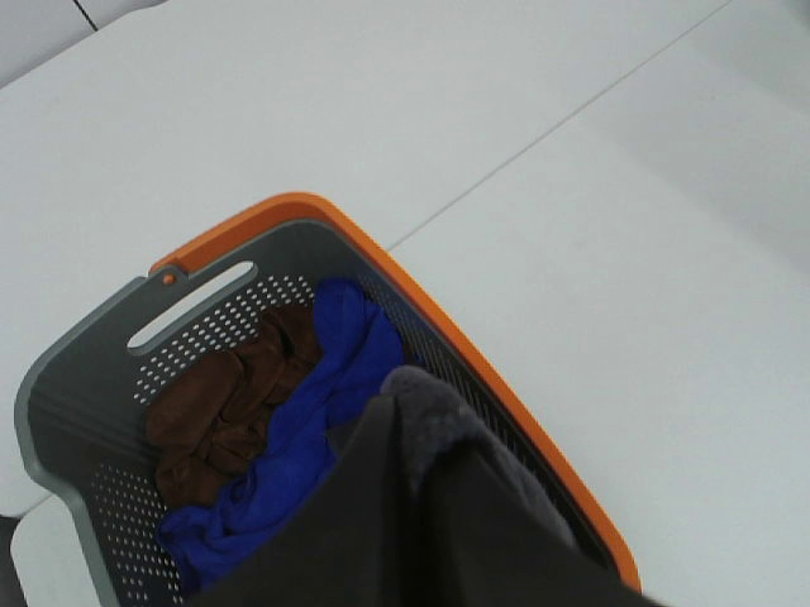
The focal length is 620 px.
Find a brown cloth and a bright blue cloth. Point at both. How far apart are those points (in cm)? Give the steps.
Brown cloth: at (209, 420), depth: about 52.4 cm
Bright blue cloth: at (209, 540), depth: about 47.9 cm
Difference in the image plane: about 8.2 cm
Depth difference = 52.4 - 47.9 = 4.5 cm
Straight-line distance = sqrt(difference in the image plane^2 + depth difference^2) = sqrt(8.2^2 + 4.5^2) = 9.4 cm
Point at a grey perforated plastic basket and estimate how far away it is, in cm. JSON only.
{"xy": [85, 392], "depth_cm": 47.1}
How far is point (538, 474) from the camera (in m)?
0.386
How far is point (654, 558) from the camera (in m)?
0.484
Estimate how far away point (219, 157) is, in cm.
75.6
